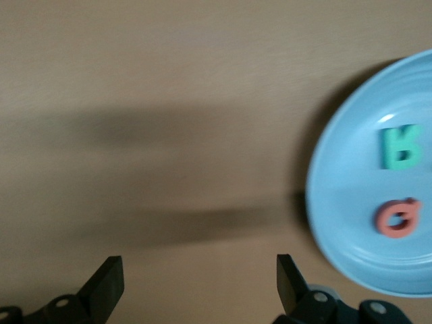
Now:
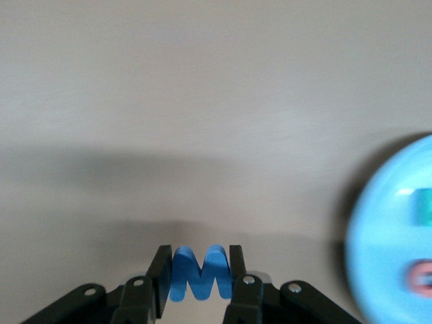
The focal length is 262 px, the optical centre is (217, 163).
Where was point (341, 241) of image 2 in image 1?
[302, 195]
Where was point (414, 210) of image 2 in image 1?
[377, 152]
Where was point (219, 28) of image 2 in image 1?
out of view
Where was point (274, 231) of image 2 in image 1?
[229, 199]
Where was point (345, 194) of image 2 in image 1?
[299, 148]
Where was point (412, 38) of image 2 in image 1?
out of view
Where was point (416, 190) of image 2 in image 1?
[379, 130]
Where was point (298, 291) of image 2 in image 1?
on the gripper
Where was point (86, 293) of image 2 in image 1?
on the gripper
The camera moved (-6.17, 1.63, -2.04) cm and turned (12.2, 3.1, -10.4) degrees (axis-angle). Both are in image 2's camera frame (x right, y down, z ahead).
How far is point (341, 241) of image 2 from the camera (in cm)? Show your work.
Match in image 1: (302, 195)
Lens distortion: small
With the camera's turn undone = (302, 195) rotated by (-12.2, -3.1, 10.4) degrees = (278, 267)
Parallax in x = 278 - 341 = -63 px
Pixels from centre = 278 - 217 = 61 px
Depth = (focal length * move right - pixels from centre * move ahead) / parallax = (262 * (-6.17) - 61 * (-2.04)) / (-63) = (-1616.54 - (-124.44)) / (-63) = -1492.1 / (-63) = 23.7 cm
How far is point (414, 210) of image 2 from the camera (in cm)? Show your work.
Match in image 1: (377, 152)
Lens distortion: small
With the camera's turn undone = (377, 152) rotated by (-12.2, -3.1, 10.4) degrees = (356, 235)
Parallax in x = 356 - 414 = -58 px
Pixels from centre = 356 - 217 = 139 px
Depth = (focal length * move right - pixels from centre * move ahead) / parallax = (262 * (-6.17) - 139 * (-2.04)) / (-58) = (-1616.54 - (-283.56)) / (-58) = -1332.98 / (-58) = 23.0 cm
